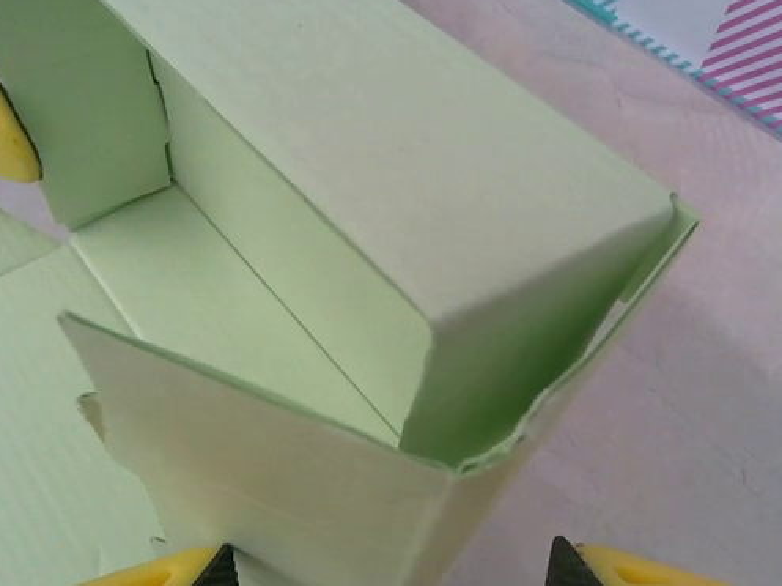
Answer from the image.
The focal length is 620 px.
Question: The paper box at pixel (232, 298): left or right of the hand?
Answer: The paper box at pixel (232, 298)? left.

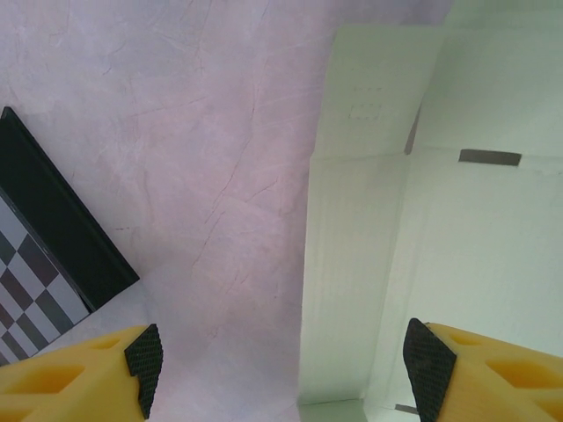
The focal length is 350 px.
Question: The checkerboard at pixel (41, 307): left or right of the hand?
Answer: The checkerboard at pixel (41, 307)? left.

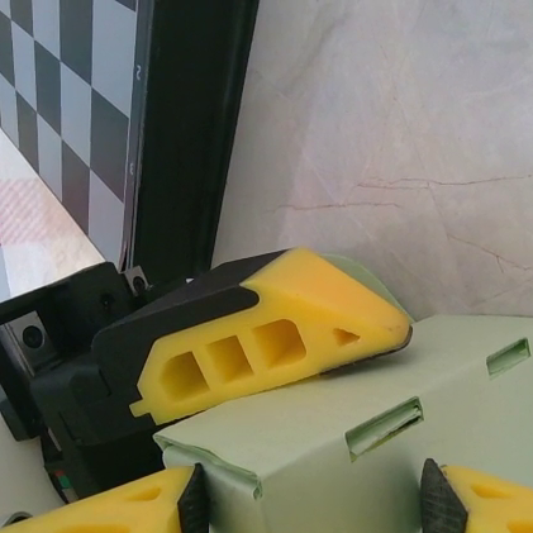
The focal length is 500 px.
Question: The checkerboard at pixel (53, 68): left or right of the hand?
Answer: The checkerboard at pixel (53, 68)? left.

